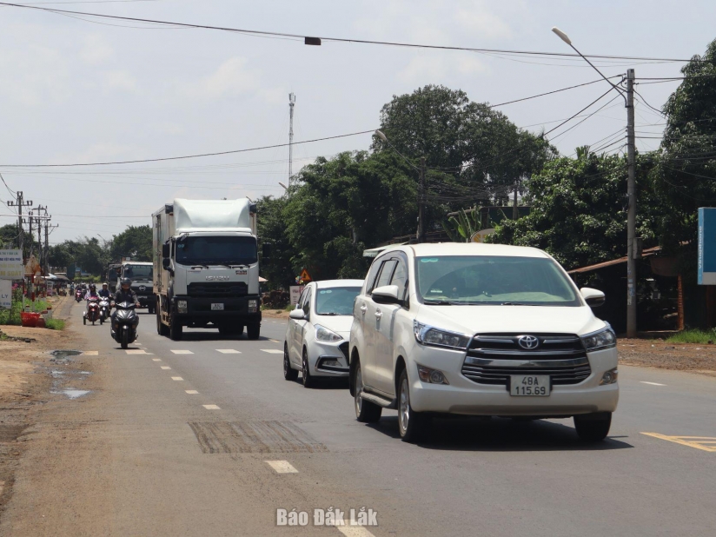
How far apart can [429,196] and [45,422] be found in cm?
5562

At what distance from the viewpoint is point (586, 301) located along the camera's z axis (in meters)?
10.2

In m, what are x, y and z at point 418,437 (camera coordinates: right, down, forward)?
(0.56, 1.56, 9.40)

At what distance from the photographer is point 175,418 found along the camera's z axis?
11.6 m

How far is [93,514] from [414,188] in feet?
186

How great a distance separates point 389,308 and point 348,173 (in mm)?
52237

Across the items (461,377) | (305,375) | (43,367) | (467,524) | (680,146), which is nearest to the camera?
(467,524)

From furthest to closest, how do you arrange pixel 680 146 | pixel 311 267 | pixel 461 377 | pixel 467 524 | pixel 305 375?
pixel 311 267 → pixel 680 146 → pixel 305 375 → pixel 461 377 → pixel 467 524

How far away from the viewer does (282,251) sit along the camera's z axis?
72805mm

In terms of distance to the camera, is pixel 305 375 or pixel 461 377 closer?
pixel 461 377

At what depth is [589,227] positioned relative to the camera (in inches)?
1460

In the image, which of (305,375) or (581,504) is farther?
(305,375)

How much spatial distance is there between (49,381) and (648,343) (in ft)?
60.1

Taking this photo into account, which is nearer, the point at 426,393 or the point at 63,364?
the point at 426,393

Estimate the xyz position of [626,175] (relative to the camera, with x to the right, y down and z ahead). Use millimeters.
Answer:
(9725, -3392, 37100)

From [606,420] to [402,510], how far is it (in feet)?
11.3

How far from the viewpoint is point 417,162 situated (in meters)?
76.9

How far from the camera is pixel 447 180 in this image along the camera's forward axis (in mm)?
73360

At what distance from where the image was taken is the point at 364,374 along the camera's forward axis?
1097cm

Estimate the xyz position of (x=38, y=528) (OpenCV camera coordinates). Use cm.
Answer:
(-195, 159, 612)

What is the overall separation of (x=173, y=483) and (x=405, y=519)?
80.5 inches

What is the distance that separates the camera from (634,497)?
6.99 metres

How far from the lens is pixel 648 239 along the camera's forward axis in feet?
121
